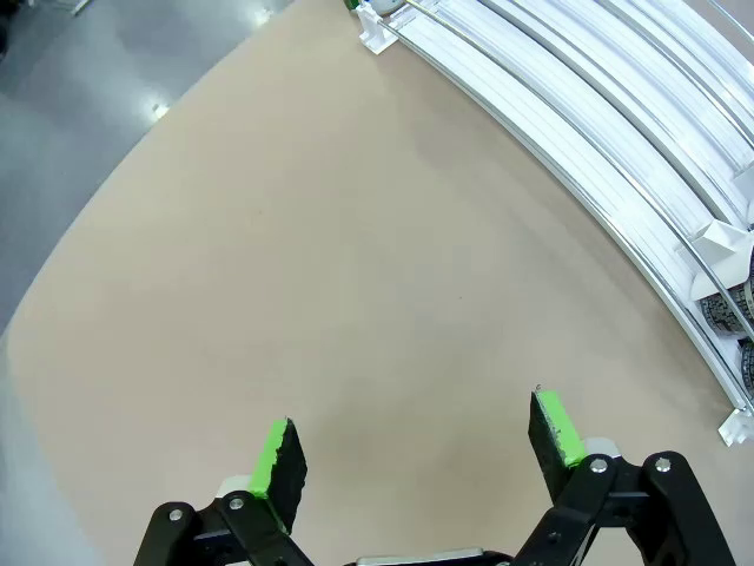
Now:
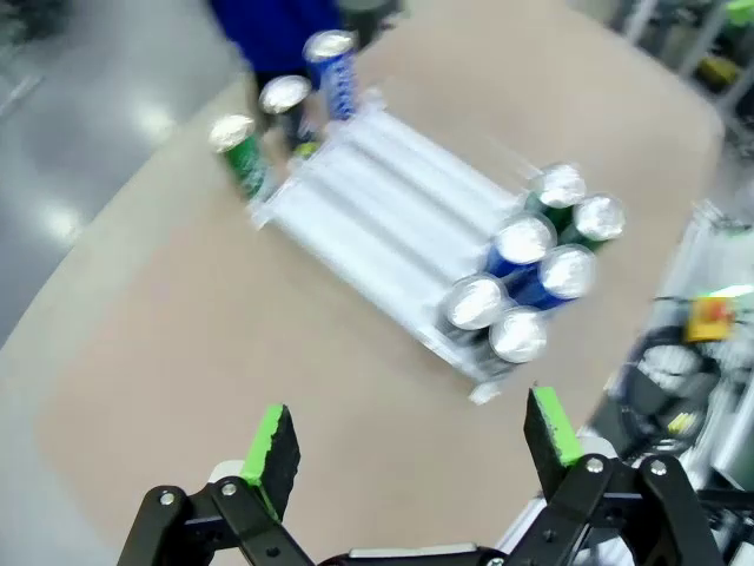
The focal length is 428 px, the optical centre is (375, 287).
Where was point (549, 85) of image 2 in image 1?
out of view
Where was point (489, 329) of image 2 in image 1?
out of view
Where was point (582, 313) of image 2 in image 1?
out of view
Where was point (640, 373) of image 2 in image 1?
out of view
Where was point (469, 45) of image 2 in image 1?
out of view
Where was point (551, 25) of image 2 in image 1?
out of view
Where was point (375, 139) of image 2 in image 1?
out of view
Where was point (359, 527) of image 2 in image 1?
out of view
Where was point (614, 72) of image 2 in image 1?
out of view
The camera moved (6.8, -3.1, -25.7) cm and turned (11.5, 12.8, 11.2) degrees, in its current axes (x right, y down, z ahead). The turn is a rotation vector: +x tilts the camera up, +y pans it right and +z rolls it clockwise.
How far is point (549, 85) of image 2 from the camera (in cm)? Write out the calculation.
Same point in image 1: out of view, so can't triangulate
Depth by eye: about 60.7 cm
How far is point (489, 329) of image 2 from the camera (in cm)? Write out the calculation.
Same point in image 1: out of view, so can't triangulate
Depth by eye: about 38.9 cm
